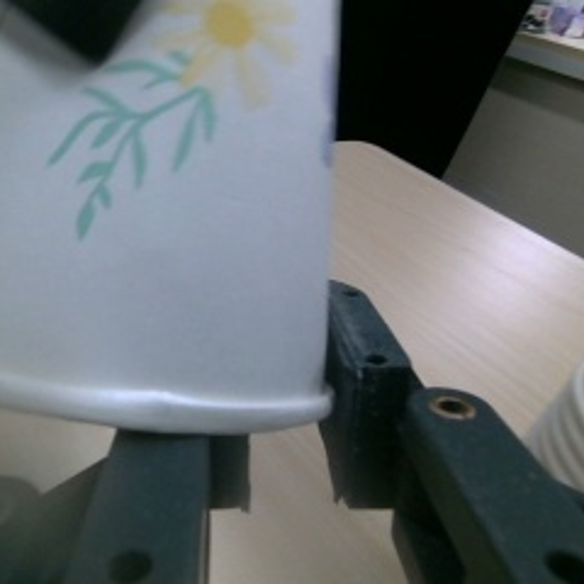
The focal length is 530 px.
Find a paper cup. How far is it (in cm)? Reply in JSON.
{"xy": [110, 298], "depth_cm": 6.9}
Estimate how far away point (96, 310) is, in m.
0.069
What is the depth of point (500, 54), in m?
1.126
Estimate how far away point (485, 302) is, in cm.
37.4
